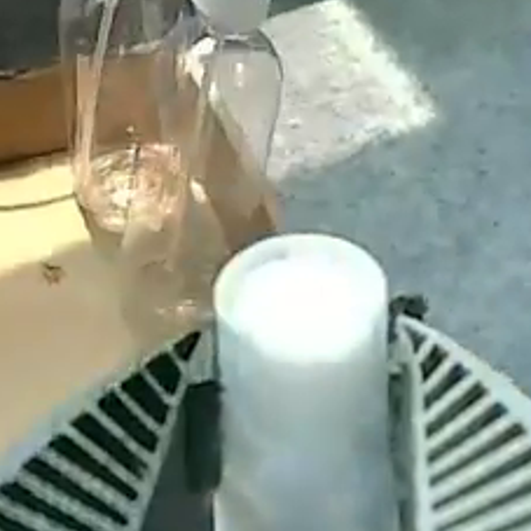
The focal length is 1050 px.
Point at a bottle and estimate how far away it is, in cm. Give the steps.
Position in the image: (122, 8)
Opposite edges: (59, 25), (176, 25)
Span in pixels = 176 - 59 = 117 px
True span ≈ 3.7 cm
Depth = focal length · true span / span in pixels = 1050 · 3.7 / 117 = 33.2 cm
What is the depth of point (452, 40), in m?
0.471
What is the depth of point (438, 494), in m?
0.102
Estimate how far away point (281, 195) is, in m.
0.402
